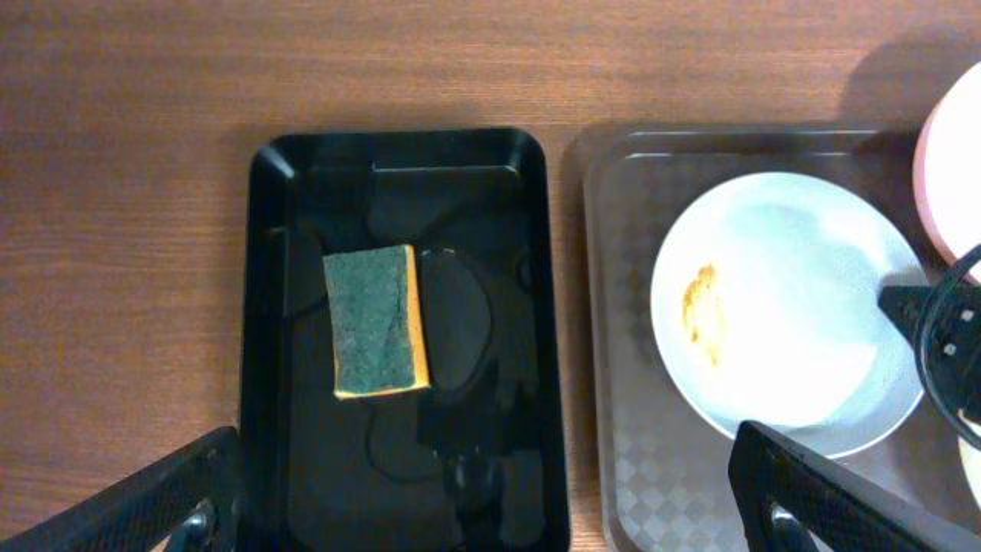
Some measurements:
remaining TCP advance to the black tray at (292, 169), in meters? Moving straight along its axis, the tool tip reaches the level of the black tray at (292, 169) after 0.271m.
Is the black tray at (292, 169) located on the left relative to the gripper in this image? yes
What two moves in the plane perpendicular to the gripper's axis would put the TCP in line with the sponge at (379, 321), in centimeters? The in-plane displacement from the gripper axis to the sponge at (379, 321) amounts to 6.8cm left and 8.6cm down.
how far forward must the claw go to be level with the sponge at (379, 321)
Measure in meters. Depth-wise, along the approach, the sponge at (379, 321) lies in front of the fingers by 0.192m.
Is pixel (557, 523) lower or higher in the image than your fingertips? In the image, pixel (557, 523) appears lower than the fingertips.
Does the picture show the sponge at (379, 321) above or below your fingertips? In the picture, the sponge at (379, 321) is above the fingertips.
